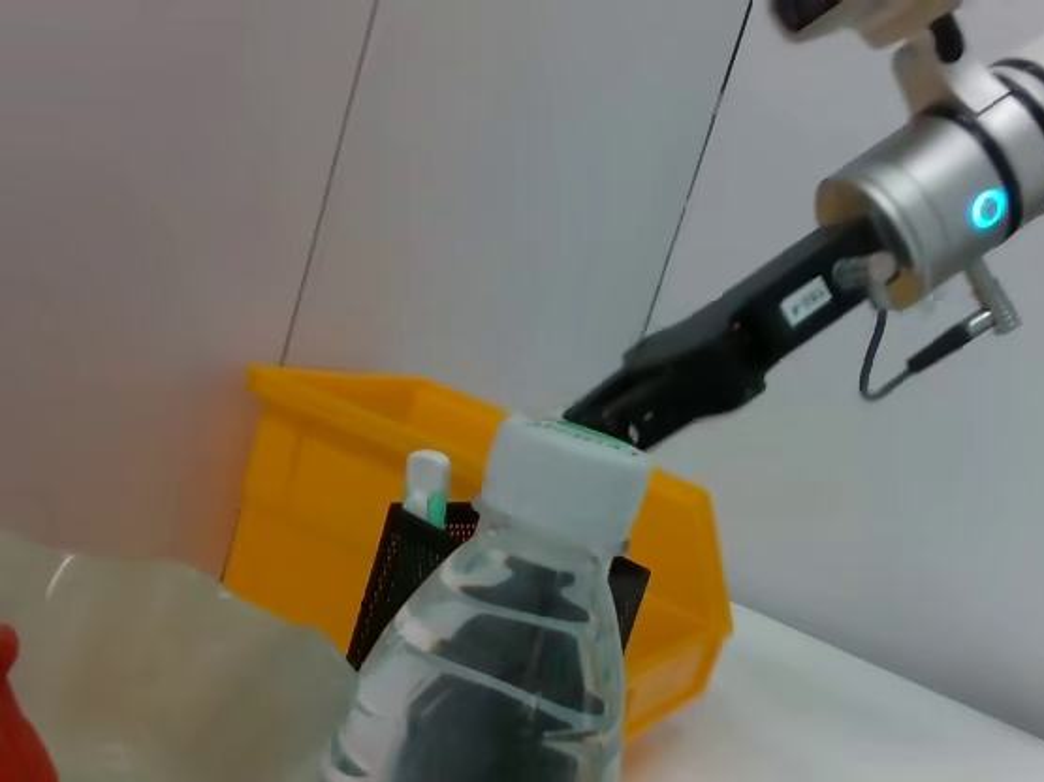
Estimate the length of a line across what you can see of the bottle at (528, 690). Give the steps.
Real span: about 5.1 cm
Endpoints: (375, 648), (622, 716)
Span in the image = sqrt((622 - 375)^2 + (716 - 648)^2) = 256 px
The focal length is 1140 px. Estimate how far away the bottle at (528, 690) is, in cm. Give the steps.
Depth = focal length * real span / span in the image = 1140 * 5.1 / 256 = 22.7 cm
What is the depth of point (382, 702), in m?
0.219
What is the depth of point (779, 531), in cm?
89.0
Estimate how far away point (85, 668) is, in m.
0.410
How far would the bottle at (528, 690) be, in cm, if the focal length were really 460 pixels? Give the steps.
Depth = focal length * real span / span in the image = 460 * 5.1 / 256 = 9.2 cm
